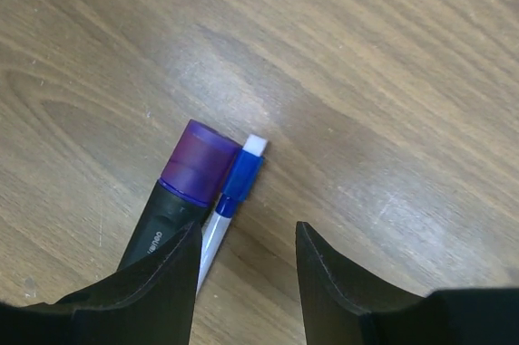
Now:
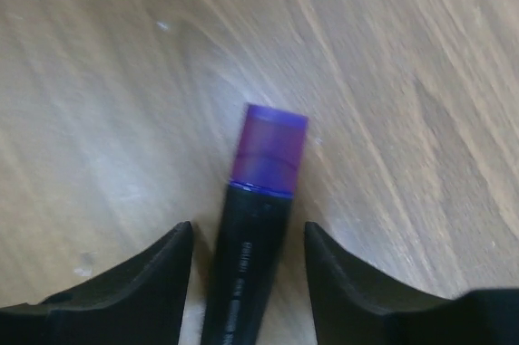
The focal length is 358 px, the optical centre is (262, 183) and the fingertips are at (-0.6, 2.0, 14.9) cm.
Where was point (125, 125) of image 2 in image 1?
[5, 171]
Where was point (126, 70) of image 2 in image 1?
out of view
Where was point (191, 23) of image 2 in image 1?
[13, 69]
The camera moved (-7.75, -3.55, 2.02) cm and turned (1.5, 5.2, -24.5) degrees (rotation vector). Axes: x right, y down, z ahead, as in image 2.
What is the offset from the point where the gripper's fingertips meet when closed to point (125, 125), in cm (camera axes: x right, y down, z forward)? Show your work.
Same point in image 1: (5, 171)
Lens distortion: small
With the camera's turn undone = (5, 171) rotated by (-1.5, -5.2, 24.5) degrees = (-17, 60)
Disparity in x = -17 - 125 = -142 px
Pixels from centre = -17 - 262 = -279 px
Depth = (focal length * move right - pixels from centre * move ahead) / disparity = (358 * (-7.75) - (-279) * 2.02) / (-142) = (-2774.5 - (-563.58)) / (-142) = -2210.92 / (-142) = 15.6 cm
Right of the camera = (x - centre x) * depth / focal length = (125 - 262) * 15.6 / 358 = -6.0 cm
Down from the camera = (y - centre y) * depth / focal length = (125 - 183) * 15.6 / 358 = -2.5 cm
Offset = (right, down, depth) - fingertips = (-6.0, -2.5, 15.6) - (-0.6, 2.0, 14.9) = (-5.4, -4.5, 0.7) cm
If I closed now, would that point be between the fingertips? no
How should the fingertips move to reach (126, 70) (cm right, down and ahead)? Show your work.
Same point in image 1: out of view, so can't triangulate
Depth by eye ≈ 15.3 cm
Right of the camera = (x - centre x) * depth / focal length = (126 - 262) * 15.3 / 358 = -5.8 cm
Down from the camera = (y - centre y) * depth / focal length = (70 - 183) * 15.3 / 358 = -4.8 cm
Offset = (right, down, depth) - fingertips = (-5.8, -4.8, 15.3) - (-0.6, 2.0, 14.9) = (-5.2, -6.8, 0.4) cm
If I closed now, would that point be between the fingertips? no
